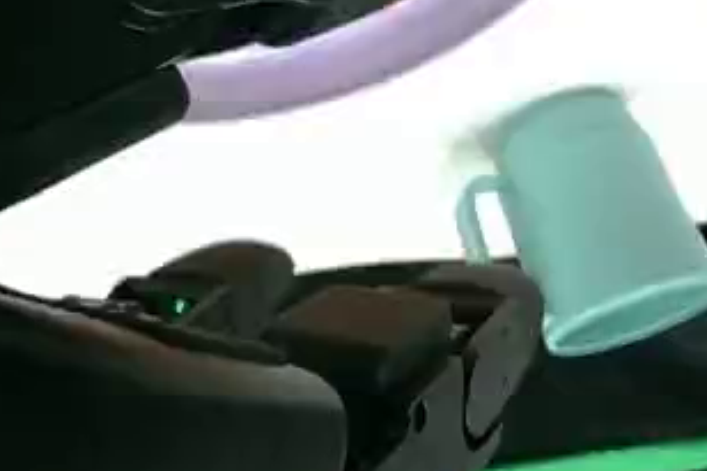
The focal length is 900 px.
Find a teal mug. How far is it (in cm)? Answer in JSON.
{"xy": [611, 249], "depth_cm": 35.3}
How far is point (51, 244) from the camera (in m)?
0.380
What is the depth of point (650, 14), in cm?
35.3
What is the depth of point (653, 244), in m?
0.352
